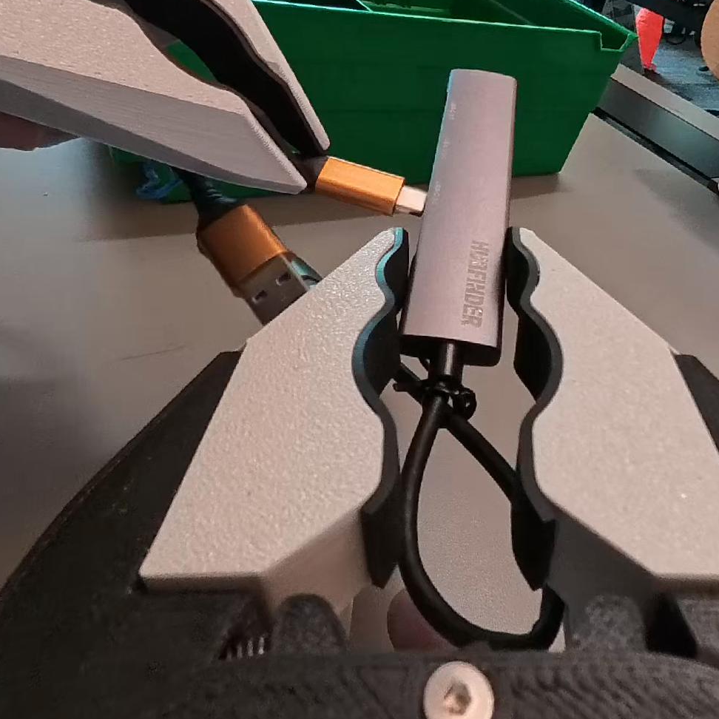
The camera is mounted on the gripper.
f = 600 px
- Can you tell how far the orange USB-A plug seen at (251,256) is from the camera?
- 0.133 m.
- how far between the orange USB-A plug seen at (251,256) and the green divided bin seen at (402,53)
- 0.196 m.
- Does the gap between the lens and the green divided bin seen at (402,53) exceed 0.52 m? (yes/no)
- No.
